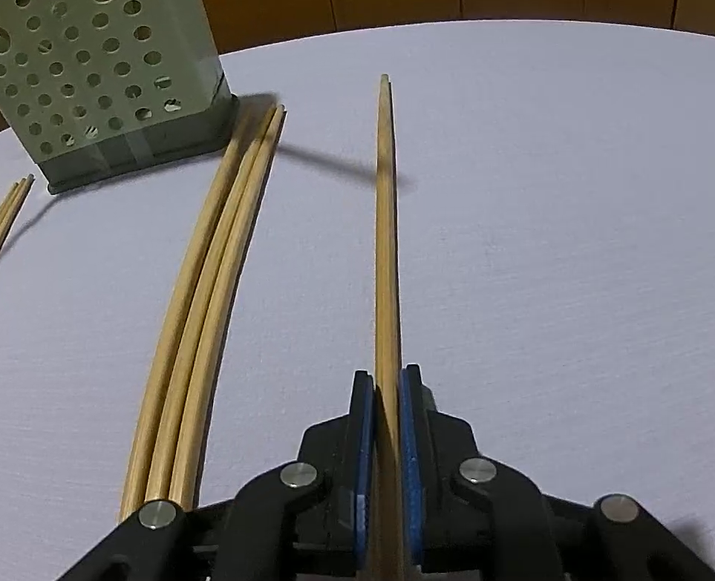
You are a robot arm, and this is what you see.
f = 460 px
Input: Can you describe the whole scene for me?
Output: A black gripper with blue inner edges reaches in from the bottom and holds a slim wooden stick over a pale, curved-edged tabletop. More wooden sticks lie to the left, near a green container dotted with round holes. Brown wood-like panelling or flooring shows beyond the table's far edge.
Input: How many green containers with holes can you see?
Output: There is one green container with holes.
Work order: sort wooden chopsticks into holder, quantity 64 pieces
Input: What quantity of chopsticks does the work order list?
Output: 64 pieces
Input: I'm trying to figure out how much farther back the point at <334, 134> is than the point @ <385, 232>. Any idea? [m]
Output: 0.052 m
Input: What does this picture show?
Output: A black gripper is closed around a thin wooden stick above a pale surface, with more sticks and a green perforated container nearby.
